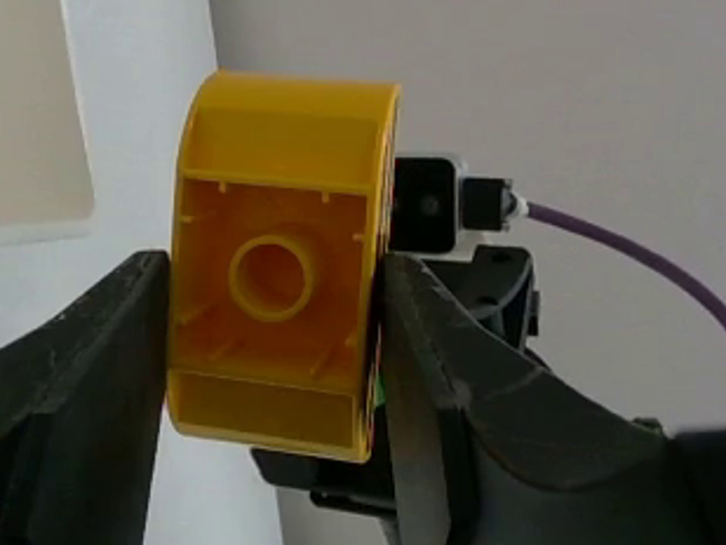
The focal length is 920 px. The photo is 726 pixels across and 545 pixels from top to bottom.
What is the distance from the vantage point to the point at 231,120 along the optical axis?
136 mm

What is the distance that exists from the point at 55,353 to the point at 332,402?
50 millimetres

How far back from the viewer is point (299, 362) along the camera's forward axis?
0.448ft

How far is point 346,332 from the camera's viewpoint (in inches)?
5.35

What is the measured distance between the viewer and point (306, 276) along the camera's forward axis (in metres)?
0.132

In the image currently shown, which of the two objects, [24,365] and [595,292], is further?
[595,292]

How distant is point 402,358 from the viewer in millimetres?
111

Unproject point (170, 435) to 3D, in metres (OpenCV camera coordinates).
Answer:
(-0.131, 0.110, 0.631)

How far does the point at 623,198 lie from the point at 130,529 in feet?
2.500

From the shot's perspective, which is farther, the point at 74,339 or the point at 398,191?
the point at 398,191

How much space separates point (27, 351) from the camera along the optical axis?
99mm

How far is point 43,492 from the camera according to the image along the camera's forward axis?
0.075 metres

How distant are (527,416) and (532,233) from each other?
76.5 cm

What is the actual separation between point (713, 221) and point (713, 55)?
0.150m

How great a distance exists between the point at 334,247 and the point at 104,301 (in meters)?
0.035

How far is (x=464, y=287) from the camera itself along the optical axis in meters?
0.327

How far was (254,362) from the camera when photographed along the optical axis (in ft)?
0.446

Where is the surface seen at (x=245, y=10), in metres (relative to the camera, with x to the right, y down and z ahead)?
(-0.120, -0.265, 0.907)

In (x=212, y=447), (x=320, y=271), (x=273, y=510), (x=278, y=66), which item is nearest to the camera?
(x=320, y=271)

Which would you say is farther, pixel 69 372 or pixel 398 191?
pixel 398 191

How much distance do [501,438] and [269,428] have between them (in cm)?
7.0

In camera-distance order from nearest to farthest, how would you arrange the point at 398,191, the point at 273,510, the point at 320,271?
the point at 320,271 < the point at 398,191 < the point at 273,510

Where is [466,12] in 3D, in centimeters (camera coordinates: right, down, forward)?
(9.8, -24.7, 86.0)
